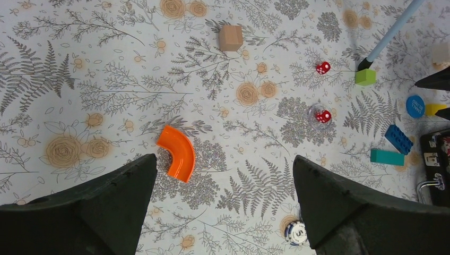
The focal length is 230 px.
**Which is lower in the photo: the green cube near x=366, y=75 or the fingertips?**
The fingertips.

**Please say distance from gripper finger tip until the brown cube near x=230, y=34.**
Around 10.3 inches.

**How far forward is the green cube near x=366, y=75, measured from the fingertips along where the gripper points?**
Around 10.9 inches.

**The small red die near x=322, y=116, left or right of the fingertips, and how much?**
Right 6.8 inches.

